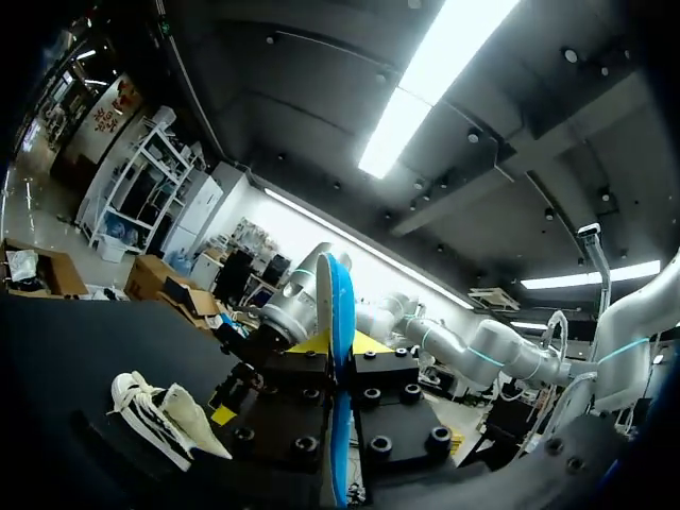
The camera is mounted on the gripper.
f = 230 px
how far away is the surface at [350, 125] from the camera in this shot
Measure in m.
approx. 2.947m
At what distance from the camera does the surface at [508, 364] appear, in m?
approx. 0.414m
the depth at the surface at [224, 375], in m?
approx. 0.516m
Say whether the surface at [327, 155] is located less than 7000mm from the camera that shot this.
yes
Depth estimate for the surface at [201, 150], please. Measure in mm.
approx. 3026mm
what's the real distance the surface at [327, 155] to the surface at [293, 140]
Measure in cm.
approx. 75.2cm
